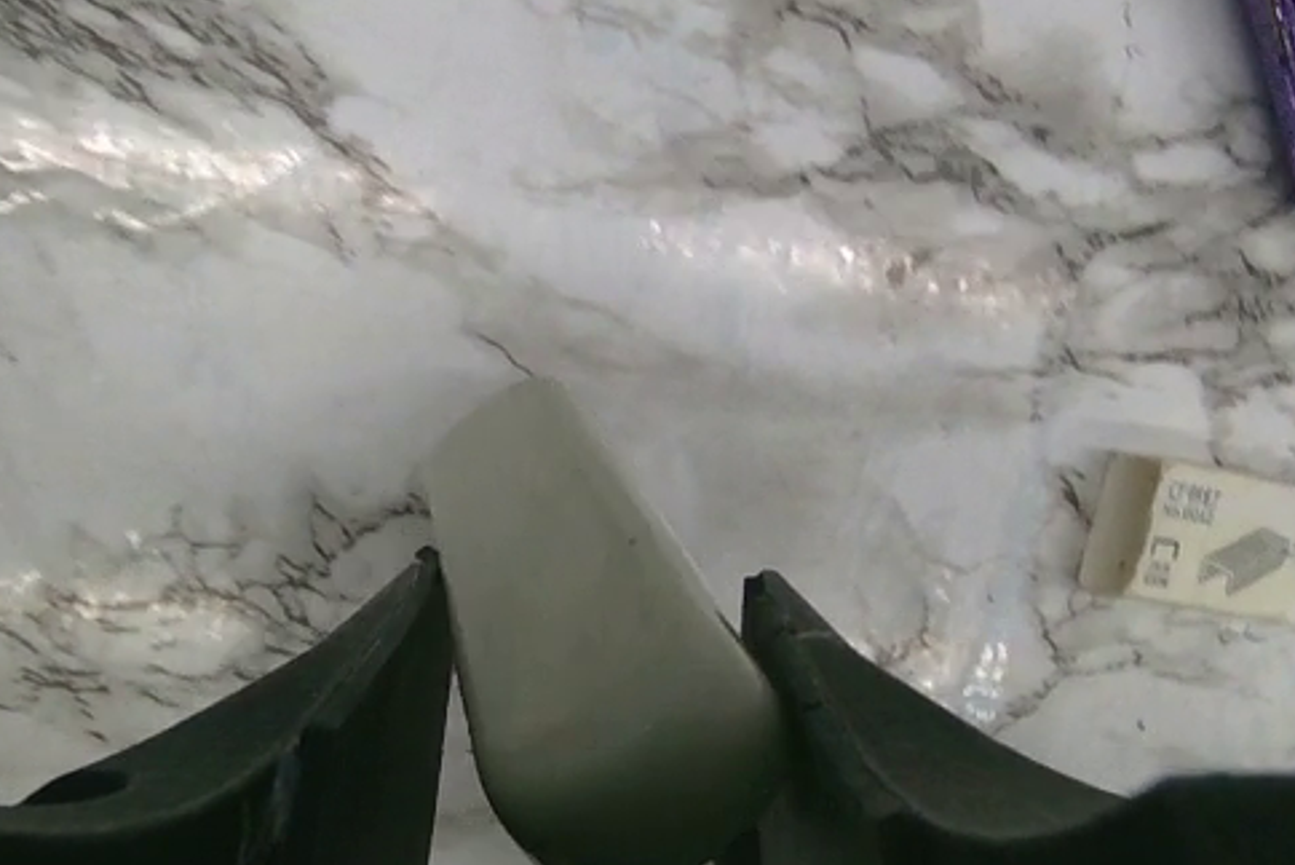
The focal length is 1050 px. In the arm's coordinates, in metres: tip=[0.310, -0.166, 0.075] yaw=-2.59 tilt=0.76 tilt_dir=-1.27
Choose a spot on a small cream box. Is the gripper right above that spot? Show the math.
Small cream box: pixel (1183, 531)
Going straight down, the gripper lands at: (601, 594)
Gap right in the picture ~ 0.134 m
Gap up in the picture ~ -0.006 m, ignoring height (the point only appears above the landing spot because of the viewpoint)
Picture right, in the arm's axes = (cos(yaw), sin(yaw)) = (cos(-2.59), sin(-2.59)) = (-0.852, -0.524)
Picture up, in the arm's axes = (-sin(yaw), cos(yaw)) = (0.524, -0.852)
Move = gap right * picture right + gap up * picture up = 0.134 * (-0.852, -0.524) + (-0.006) * (0.524, -0.852) = (-0.117, -0.065) m
New position = tip + move = (0.310, -0.166) + (-0.117, -0.065) = (0.193, -0.231) m
Distance to move = sqrt((-0.117)**2 + (-0.065)**2) = 0.134 m
Lined up (within 0.02 m)? 0.134 >= 0.02, so no
